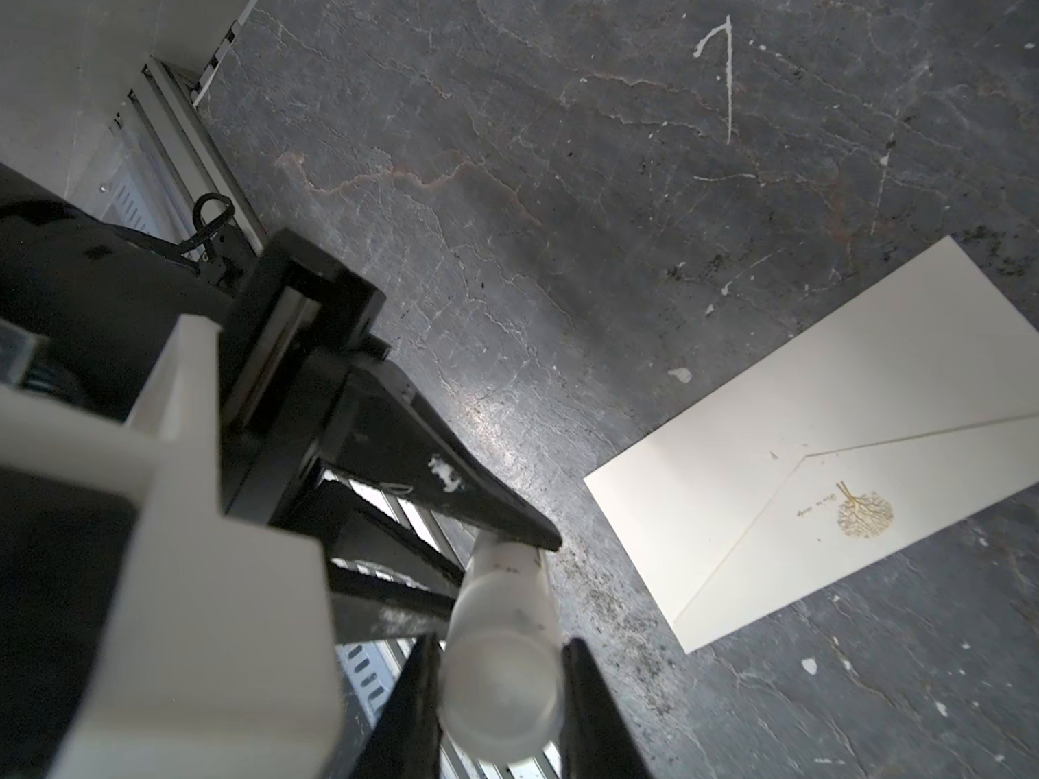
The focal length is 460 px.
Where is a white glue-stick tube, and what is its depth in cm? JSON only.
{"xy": [503, 696], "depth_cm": 8.4}
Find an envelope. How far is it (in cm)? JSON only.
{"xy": [920, 407], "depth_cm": 22.9}
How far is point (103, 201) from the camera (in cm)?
50.4
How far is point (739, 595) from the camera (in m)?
0.257
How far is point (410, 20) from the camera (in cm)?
35.4
